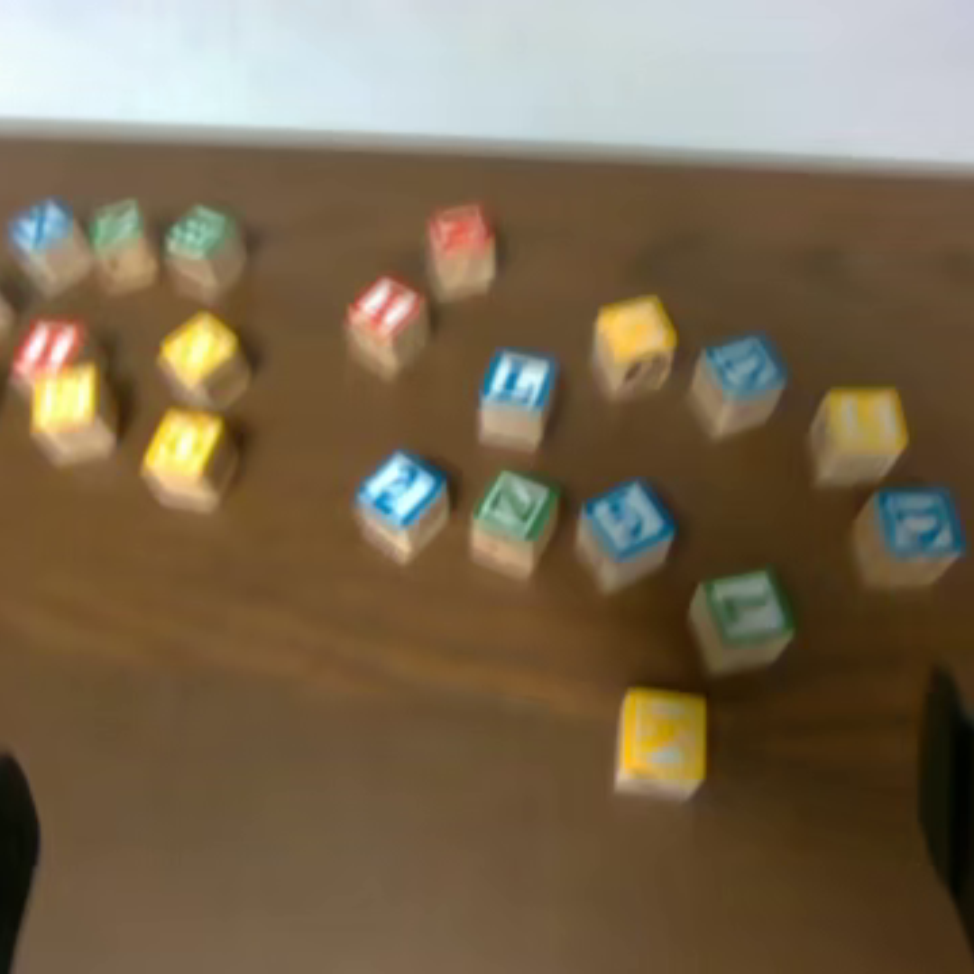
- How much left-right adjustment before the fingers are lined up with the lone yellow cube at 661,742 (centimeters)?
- Right: 7.6 centimeters
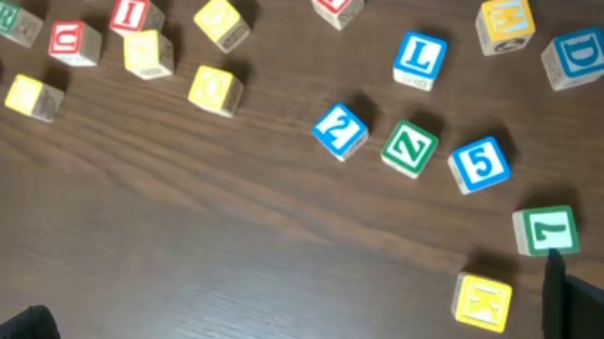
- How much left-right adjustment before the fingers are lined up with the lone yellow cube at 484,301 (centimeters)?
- Right: 12.8 centimeters
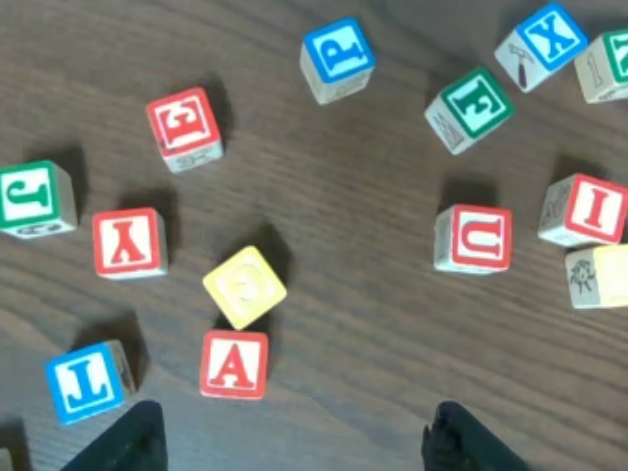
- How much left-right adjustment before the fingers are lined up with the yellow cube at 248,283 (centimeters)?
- Left: 2.1 centimeters
